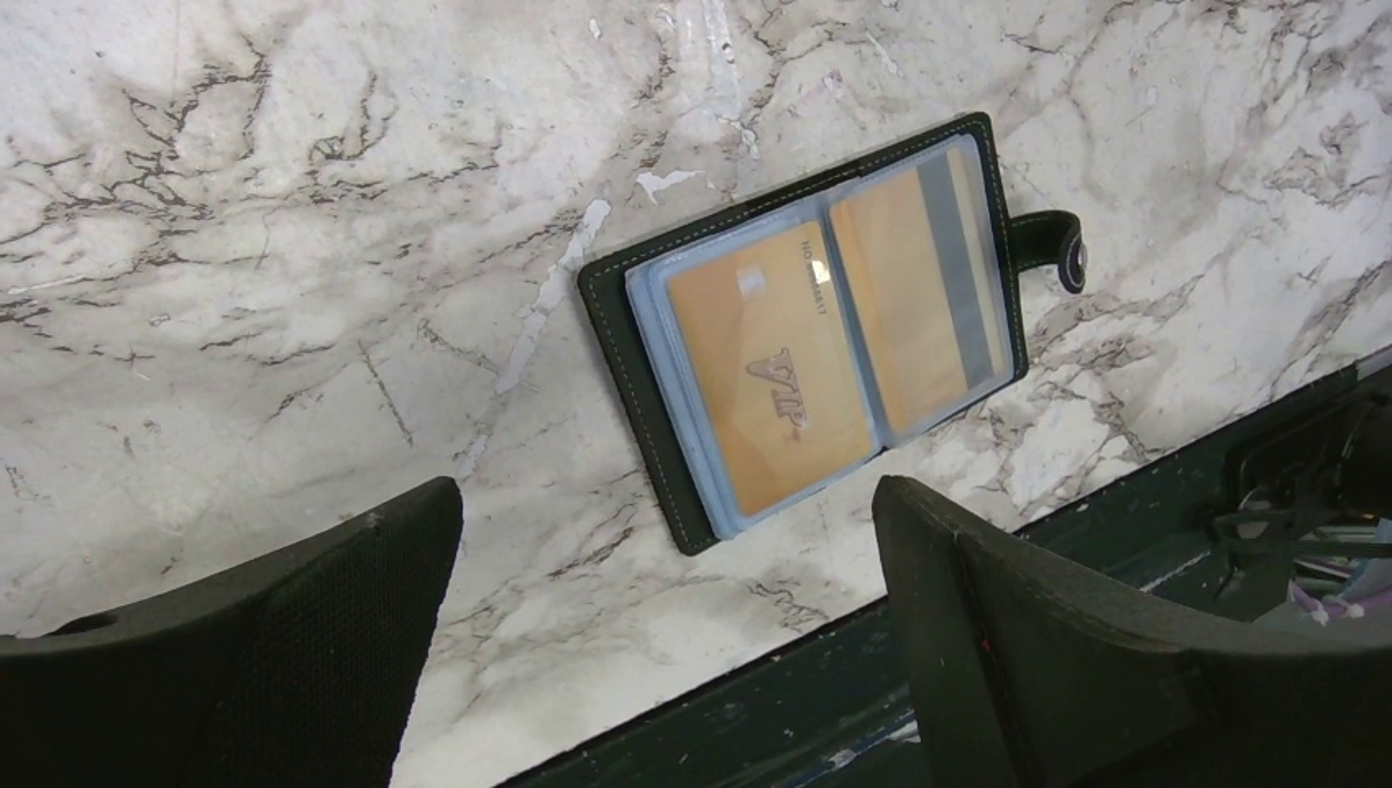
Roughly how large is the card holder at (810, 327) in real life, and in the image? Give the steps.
Real span ≈ 16.0 cm
Opposite edges: (628, 413), (1081, 234)
Span in the image = √((1081 - 628)² + (413 - 234)²) = 487 px
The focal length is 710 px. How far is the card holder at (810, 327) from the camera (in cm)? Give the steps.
Distance from the camera = focal length × real span / span in the image = 710 × 16.0 / 487 = 23.3 cm
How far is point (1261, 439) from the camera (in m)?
0.36
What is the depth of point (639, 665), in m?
0.25
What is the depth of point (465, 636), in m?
0.22
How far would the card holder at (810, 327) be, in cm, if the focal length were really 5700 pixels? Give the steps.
Distance from the camera = focal length × real span / span in the image = 5700 × 16.0 / 487 = 187.3 cm
